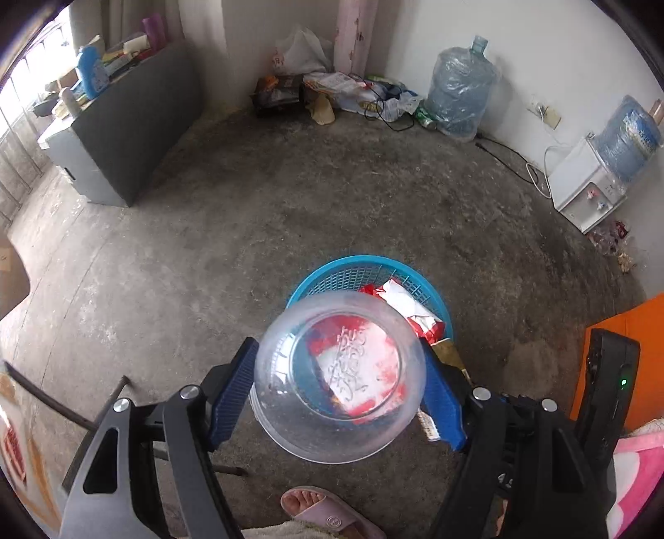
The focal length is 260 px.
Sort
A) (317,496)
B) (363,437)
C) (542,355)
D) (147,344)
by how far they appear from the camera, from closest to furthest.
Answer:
(363,437) → (317,496) → (147,344) → (542,355)

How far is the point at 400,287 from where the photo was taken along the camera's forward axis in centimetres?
31.4

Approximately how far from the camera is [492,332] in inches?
22.68

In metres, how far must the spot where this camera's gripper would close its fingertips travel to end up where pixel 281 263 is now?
0.50

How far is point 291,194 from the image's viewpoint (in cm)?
68.9

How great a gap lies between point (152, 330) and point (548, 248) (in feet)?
4.31

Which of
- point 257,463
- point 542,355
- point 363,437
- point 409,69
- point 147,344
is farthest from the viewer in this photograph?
point 409,69

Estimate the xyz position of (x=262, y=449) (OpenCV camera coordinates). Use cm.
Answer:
(-14.9, 36.1, 44.4)

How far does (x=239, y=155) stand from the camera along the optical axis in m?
0.74

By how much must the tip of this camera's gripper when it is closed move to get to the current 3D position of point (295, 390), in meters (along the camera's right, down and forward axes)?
(-0.016, 0.014, -0.027)

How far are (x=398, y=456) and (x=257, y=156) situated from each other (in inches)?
36.49

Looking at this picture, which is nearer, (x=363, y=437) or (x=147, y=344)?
(x=363, y=437)

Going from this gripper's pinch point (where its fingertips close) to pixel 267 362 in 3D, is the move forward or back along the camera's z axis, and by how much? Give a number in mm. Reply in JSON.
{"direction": "back", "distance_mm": 20}

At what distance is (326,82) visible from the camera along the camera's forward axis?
78.6cm

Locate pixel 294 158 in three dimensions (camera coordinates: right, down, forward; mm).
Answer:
(-118, -386, 746)

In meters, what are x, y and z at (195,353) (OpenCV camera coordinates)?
(-0.311, 0.167, 0.510)

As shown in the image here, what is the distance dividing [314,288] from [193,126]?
0.95 meters

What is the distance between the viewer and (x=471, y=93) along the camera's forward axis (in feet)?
2.20

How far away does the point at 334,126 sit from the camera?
826 millimetres

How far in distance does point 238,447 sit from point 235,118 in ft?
3.59

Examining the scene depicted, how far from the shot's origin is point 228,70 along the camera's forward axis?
691 millimetres

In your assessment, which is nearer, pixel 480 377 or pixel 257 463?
pixel 257 463

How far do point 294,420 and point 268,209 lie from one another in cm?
63.6

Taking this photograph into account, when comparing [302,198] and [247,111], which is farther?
[247,111]

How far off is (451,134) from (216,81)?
1.01 metres

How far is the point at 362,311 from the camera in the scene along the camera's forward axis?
0.383 ft

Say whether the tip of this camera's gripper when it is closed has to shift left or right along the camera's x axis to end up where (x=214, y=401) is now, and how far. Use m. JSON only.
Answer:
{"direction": "left", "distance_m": 0.039}
